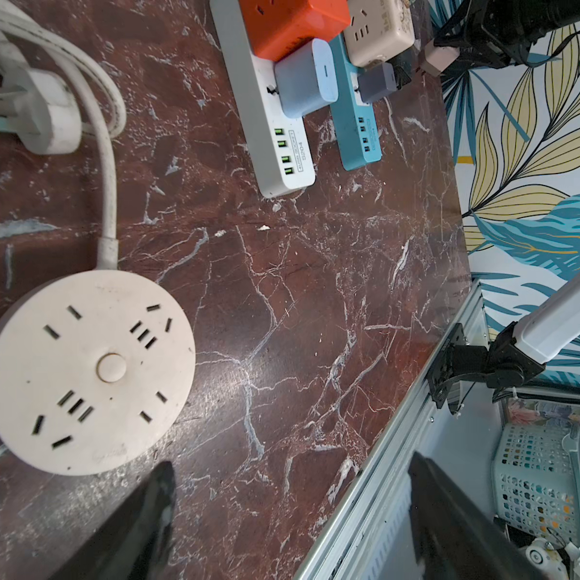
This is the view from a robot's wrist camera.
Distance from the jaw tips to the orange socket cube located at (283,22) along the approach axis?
Estimated 232 mm.
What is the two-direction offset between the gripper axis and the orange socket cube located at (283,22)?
You'd move 7 mm left and 144 mm up.
